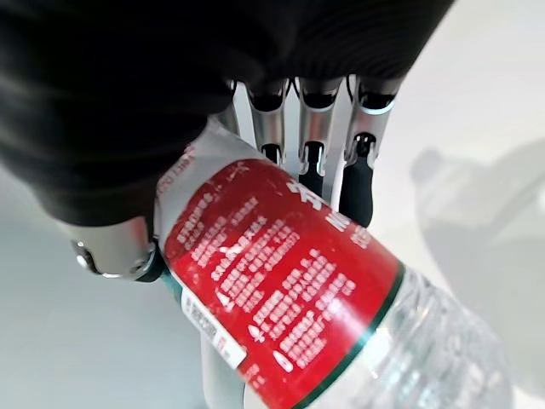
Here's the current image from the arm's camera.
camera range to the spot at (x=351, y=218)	13.2 cm.
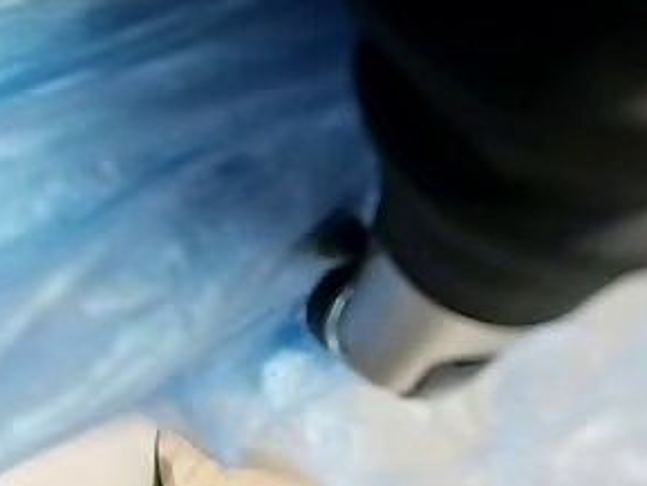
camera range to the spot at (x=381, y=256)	8.9 cm.
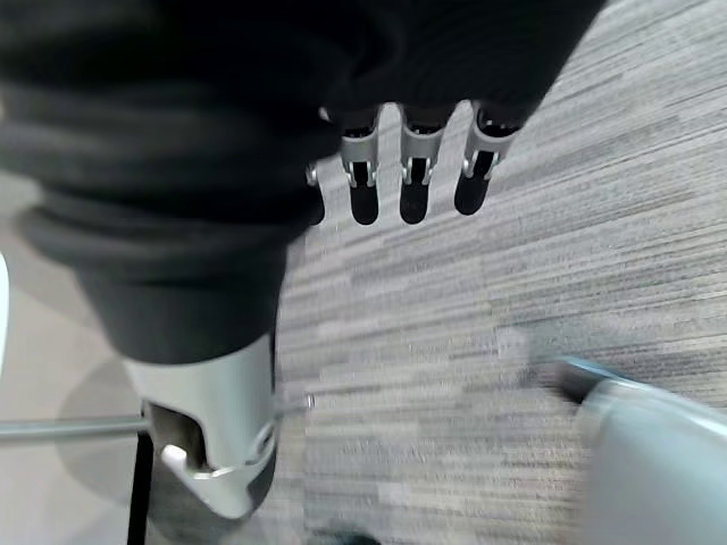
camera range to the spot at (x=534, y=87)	7.1 cm.
